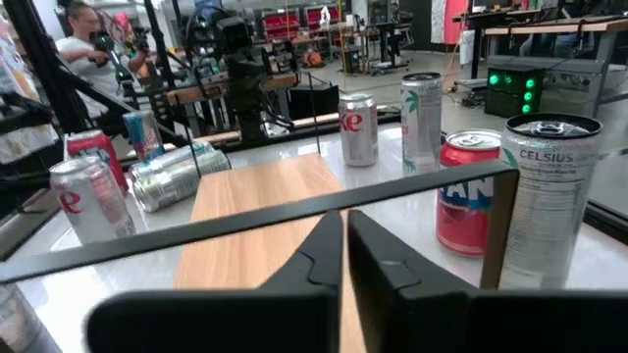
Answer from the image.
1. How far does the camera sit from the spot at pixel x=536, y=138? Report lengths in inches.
8.7 inches
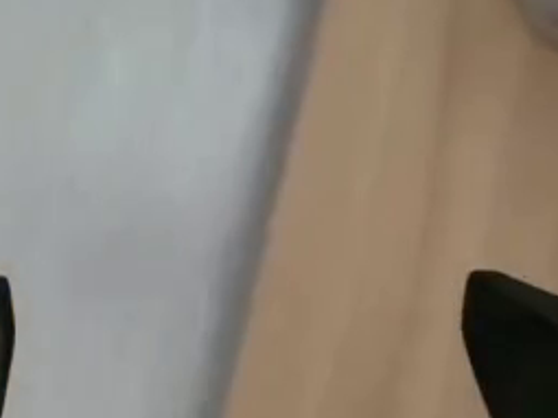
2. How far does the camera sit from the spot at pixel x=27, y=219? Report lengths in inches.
12.6 inches
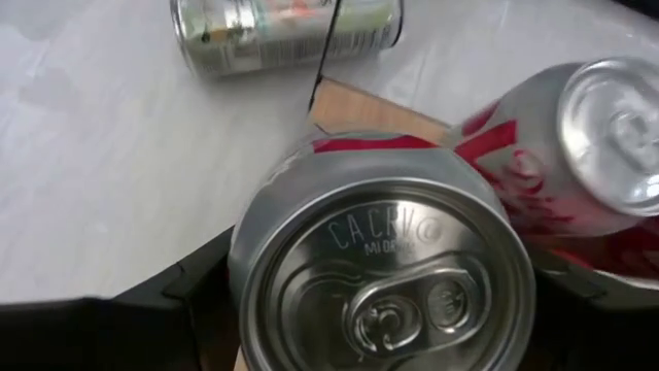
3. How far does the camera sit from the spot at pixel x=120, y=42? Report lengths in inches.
10.0 inches
